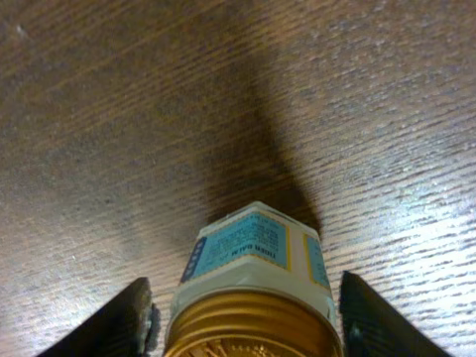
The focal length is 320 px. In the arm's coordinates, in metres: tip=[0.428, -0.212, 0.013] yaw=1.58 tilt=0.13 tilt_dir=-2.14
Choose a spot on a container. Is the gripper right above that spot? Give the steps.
Container: pixel (254, 306)
Going straight down, the gripper lands at: (239, 255)
Gap right in the picture ≈ 0.007 m
Gap up in the picture ≈ 0.016 m, after correcting for the viewing angle (in raw pixels, the point is below the landing spot)
Picture right, in the arm's axes = (cos(yaw), sin(yaw)) = (cos(1.58), sin(1.58)) = (-0.009, 1.000)
Picture up, in the arm's axes = (-sin(yaw), cos(yaw)) = (-1.000, -0.009)
Move = gap right · picture right + gap up · picture up = 0.007 · (-0.009, 1.000) + 0.016 · (-1.000, -0.009) = (-0.016, 0.007) m
Goal = tip + move = (0.428, -0.212) + (-0.016, 0.007) = (0.412, -0.205) m
Distance to move = √((-0.016)² + 0.007²) = 0.017 m
Lined up (within 0.02 m)? 0.017 < 0.02, so yes
